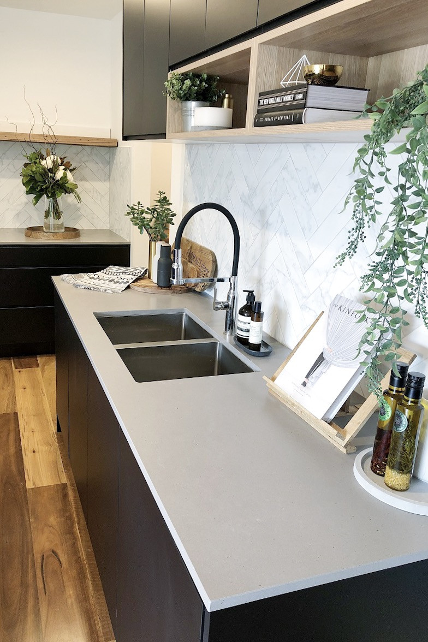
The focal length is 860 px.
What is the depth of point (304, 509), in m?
1.96
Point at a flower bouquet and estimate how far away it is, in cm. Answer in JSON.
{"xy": [49, 185], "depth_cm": 455.5}
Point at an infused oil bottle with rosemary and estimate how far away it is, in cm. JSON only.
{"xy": [388, 418], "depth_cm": 202.3}
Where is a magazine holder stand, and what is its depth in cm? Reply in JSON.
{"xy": [354, 411], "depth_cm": 233.6}
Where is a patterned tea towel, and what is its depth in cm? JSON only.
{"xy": [106, 278], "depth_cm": 342.3}
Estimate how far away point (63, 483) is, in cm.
335.0
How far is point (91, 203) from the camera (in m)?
5.11
